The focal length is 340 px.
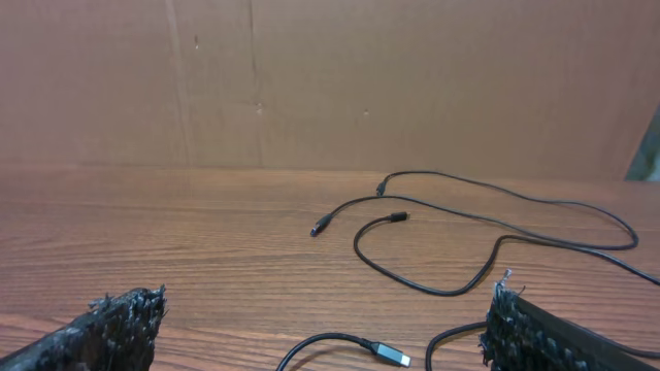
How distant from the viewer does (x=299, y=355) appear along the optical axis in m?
0.28

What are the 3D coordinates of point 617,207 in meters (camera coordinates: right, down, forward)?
(0.445, 0.037, 0.508)

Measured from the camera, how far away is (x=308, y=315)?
32.4cm

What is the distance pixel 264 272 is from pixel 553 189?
50.2 cm

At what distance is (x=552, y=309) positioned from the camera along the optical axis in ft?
1.08

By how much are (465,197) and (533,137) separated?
0.589 feet

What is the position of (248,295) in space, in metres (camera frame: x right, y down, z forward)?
(-0.082, 0.116, 0.348)

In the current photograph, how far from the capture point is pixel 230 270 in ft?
1.26

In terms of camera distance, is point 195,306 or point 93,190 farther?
point 93,190

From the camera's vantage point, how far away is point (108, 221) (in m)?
0.48

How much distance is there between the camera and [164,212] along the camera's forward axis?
1.637 ft

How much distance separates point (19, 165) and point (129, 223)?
40.3 cm

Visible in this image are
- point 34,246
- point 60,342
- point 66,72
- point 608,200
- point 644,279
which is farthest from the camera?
point 66,72

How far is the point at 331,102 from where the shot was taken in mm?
590

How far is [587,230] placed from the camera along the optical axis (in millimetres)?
453

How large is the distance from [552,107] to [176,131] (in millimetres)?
672

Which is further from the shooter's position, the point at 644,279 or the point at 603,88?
the point at 603,88
